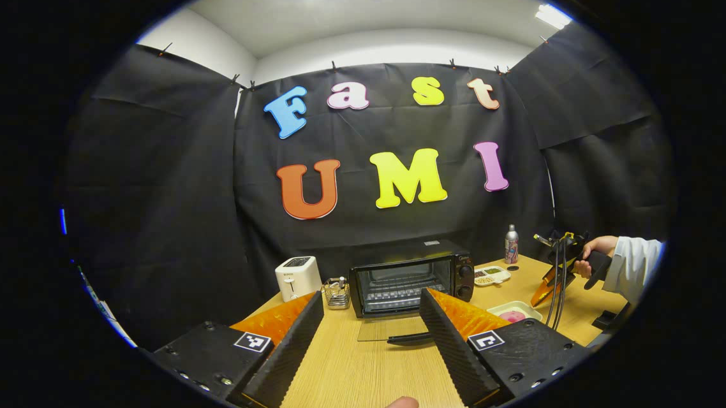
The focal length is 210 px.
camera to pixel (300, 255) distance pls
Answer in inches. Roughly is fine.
Depth: 36 inches.
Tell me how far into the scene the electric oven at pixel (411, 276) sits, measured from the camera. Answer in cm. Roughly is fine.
I'd estimate 66 centimeters.
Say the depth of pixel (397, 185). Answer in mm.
Somewhere near 927 millimeters.
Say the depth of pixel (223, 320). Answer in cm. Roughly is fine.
60 centimeters from the camera.
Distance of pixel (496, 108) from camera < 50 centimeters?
No
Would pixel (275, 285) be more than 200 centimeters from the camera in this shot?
No
